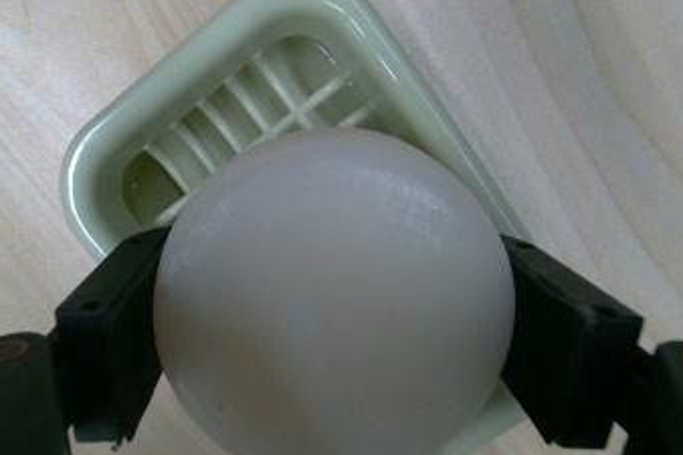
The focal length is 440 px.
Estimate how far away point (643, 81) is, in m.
0.120
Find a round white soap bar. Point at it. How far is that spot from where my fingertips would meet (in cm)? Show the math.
Where the fingertips would meet: pixel (312, 247), depth ≈ 11.2 cm
Round white soap bar: pixel (334, 298), depth ≈ 7.3 cm
Ahead = object depth - fingertip depth = 7.3 - 11.2 = -3.9 cm
Right of the fingertips ≈ 0.0 cm
Down from the fingertips ≈ 0.6 cm
Total distance = √(ahead² + right² + down²) = √((-3.9)² + 0.0² + 0.6²) = 3.9 cm
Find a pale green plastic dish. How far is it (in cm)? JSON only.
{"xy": [296, 65], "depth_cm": 11.0}
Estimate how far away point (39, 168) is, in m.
0.133
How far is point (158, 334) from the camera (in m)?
0.080
